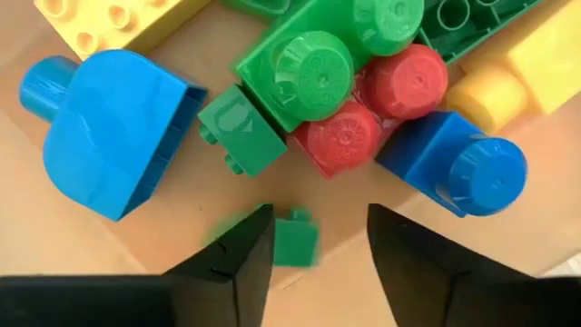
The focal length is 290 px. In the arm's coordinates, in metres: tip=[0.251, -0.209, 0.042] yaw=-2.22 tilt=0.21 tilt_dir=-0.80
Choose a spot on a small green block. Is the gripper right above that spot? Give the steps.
Small green block: pixel (295, 242)
Spot straight below the gripper: (310, 189)
Offset right in the picture ≈ -0.007 m
Offset up in the picture ≈ -0.022 m
Picture right, in the arm's axes = (cos(yaw), sin(yaw)) = (cos(-2.22), sin(-2.22)) = (-0.605, -0.797)
Picture up, in the arm's axes = (-sin(yaw), cos(yaw)) = (0.797, -0.605)
Move = offset right · picture right + offset up · picture up = -0.007 · (-0.605, -0.797) + (-0.022) · (0.797, -0.605) = (-0.013, 0.019) m
New position = tip + move = (0.251, -0.209) + (-0.013, 0.019) = (0.238, -0.190) m
Length of the move = √((-0.013)² + 0.019²) = 0.023 m
Lined up (within 0.02 m)? 0.023 ≥ 0.02, so no
